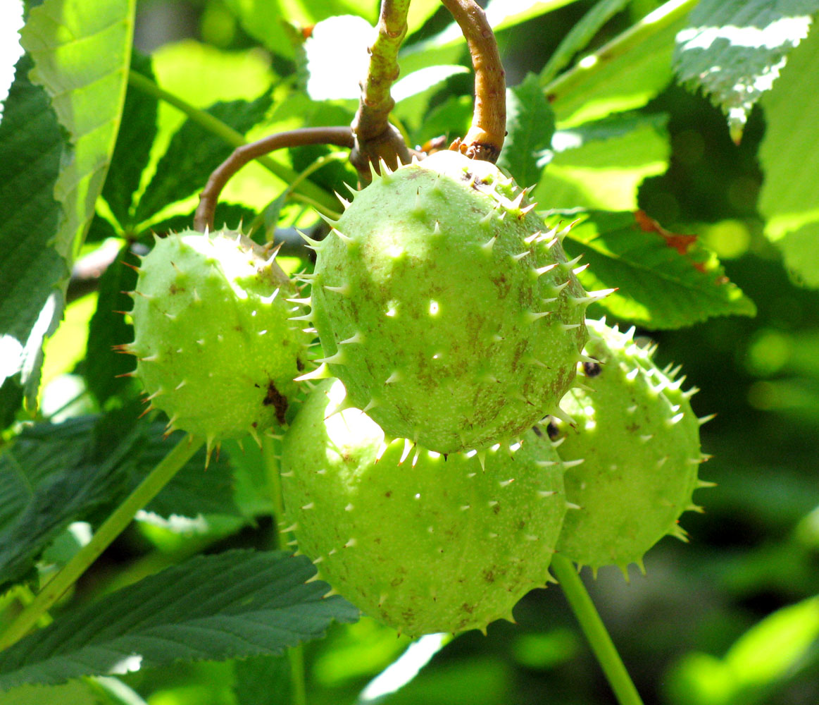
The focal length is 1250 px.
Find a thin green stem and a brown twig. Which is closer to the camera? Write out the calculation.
Thin green stem: at (229, 136), depth ≈ 28.6 cm
Brown twig: at (259, 151), depth ≈ 24.7 cm
Depths: 24.7 < 28.6
Closer: brown twig
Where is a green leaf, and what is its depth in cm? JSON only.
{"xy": [651, 270], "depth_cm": 27.3}
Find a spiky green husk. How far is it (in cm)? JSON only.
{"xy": [448, 304], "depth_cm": 18.7}
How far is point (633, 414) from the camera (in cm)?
24.1
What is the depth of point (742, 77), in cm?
22.7
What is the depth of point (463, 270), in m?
0.187
